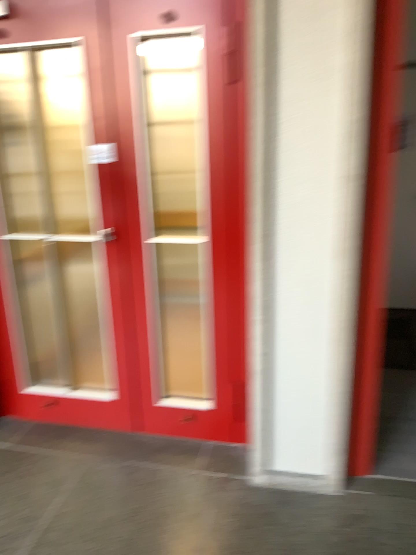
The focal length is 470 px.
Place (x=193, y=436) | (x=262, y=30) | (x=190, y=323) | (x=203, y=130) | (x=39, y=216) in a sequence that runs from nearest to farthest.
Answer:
(x=262, y=30) → (x=203, y=130) → (x=193, y=436) → (x=39, y=216) → (x=190, y=323)

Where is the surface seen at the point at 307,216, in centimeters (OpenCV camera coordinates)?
(38, -23, 178)

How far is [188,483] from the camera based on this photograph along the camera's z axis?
2.13 m

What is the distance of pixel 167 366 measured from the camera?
3.28 m

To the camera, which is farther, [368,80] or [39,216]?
[39,216]

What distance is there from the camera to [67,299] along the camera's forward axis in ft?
8.68

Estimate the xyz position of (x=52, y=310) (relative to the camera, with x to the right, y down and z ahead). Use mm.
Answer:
(-944, 205, 2803)

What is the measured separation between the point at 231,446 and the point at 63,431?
3.09 feet

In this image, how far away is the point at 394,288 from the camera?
412cm

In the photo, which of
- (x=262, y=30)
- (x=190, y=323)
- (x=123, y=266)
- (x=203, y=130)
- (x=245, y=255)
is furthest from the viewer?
(x=190, y=323)

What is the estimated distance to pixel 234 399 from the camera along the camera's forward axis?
2330 millimetres

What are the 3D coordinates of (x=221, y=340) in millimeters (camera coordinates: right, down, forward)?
(58, 310, 2238)

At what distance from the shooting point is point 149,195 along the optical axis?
2.16 metres

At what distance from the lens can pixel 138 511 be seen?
198 cm

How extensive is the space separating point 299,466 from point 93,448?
1.05 m

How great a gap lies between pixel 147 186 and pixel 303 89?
0.83 m

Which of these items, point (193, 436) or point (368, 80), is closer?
point (368, 80)

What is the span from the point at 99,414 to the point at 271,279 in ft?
4.36

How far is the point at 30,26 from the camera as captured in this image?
2037 millimetres

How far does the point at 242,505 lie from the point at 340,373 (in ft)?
2.34

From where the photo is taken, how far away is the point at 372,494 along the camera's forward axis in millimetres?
2045

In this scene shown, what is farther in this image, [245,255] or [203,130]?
[245,255]

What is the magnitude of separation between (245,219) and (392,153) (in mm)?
651
